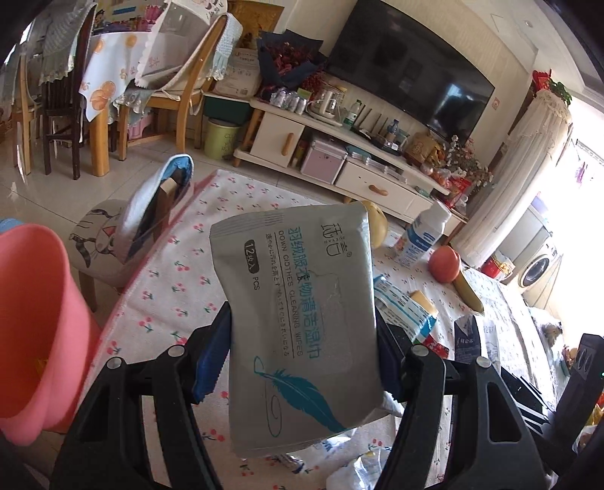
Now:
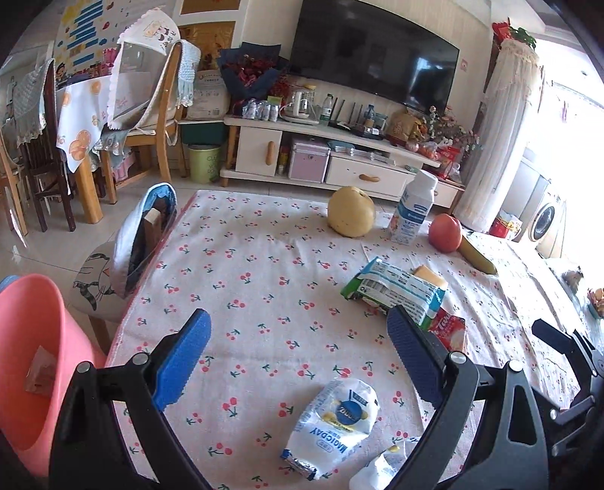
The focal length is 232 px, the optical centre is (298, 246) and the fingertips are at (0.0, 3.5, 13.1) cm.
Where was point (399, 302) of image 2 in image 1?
[395, 322]
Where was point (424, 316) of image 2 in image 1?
[414, 339]
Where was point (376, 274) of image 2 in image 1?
[378, 291]
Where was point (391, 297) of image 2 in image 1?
[388, 316]
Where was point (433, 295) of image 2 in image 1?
[426, 321]
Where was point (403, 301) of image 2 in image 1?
[398, 321]
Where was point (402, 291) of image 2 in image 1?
[400, 313]
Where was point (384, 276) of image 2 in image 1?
[385, 295]
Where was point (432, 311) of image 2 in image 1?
[422, 336]
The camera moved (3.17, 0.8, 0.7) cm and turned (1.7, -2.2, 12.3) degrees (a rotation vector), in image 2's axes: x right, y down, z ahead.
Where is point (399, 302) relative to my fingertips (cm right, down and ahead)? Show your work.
Same point in image 1: (395, 322)
Lens distortion: too large to triangulate
Depth by eye ≈ 24.6 cm
Right of the camera ≈ 11.8 cm
Down from the camera ≈ 6.6 cm
Offset = (right, down, depth) − fingertips = (11.8, 6.6, 24.6) − (0.0, 3.5, 13.1) = (11.8, 3.1, 11.5) cm
If I closed now, would that point be between the fingertips? no
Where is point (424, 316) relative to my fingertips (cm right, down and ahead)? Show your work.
Same point in image 1: (414, 339)
Lens distortion: too large to triangulate
Depth by eye ≈ 23.4 cm
Right of the camera ≈ 14.8 cm
Down from the camera ≈ 8.2 cm
Offset = (right, down, depth) − fingertips = (14.8, 8.2, 23.4) − (0.0, 3.5, 13.1) = (14.8, 4.7, 10.3) cm
If I closed now, would that point be between the fingertips? no
